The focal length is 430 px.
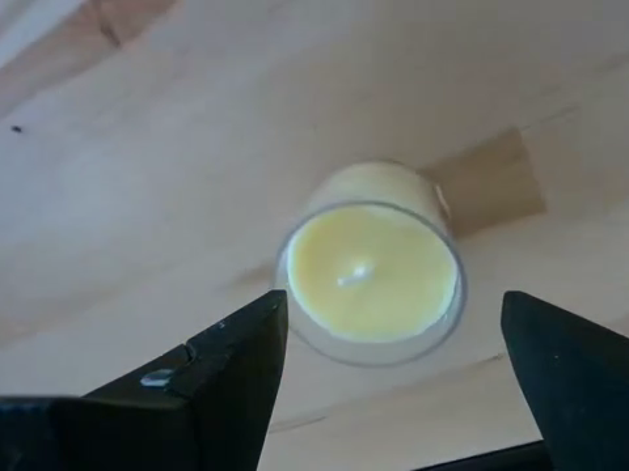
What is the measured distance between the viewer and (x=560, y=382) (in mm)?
74

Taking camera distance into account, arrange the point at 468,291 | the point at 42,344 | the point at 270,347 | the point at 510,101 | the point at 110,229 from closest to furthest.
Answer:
the point at 270,347 → the point at 510,101 → the point at 468,291 → the point at 110,229 → the point at 42,344

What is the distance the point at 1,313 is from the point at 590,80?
250 mm

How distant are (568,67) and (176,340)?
0.18 metres

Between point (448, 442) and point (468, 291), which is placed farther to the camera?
point (448, 442)

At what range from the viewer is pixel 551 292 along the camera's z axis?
5.70 inches

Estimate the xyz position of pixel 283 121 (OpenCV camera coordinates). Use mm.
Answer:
(-10, -37, 139)

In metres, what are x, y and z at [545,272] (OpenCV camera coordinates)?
(0.081, 0.013, 0.142)

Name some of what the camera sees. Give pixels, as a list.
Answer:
- glass jar (372, 278)

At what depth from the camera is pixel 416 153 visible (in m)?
0.13

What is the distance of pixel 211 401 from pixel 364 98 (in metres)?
0.10

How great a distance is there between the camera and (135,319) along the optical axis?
189 millimetres

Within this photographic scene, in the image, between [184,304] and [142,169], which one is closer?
[142,169]

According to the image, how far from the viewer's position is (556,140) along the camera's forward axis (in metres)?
0.12

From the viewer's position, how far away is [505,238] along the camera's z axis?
14.0cm

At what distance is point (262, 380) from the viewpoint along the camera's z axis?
88mm

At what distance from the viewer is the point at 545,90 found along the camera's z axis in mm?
119

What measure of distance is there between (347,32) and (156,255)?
10.9 centimetres
